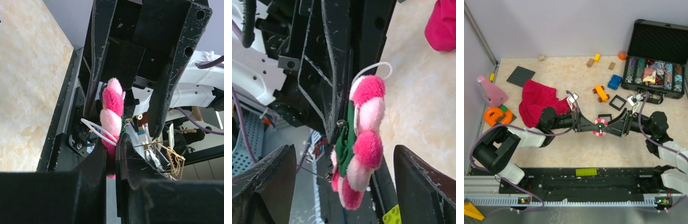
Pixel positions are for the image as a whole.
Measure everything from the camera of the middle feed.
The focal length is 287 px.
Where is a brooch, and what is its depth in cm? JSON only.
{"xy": [361, 141], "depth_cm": 12.5}
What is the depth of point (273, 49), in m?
0.341
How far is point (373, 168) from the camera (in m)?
0.125
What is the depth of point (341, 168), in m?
0.153
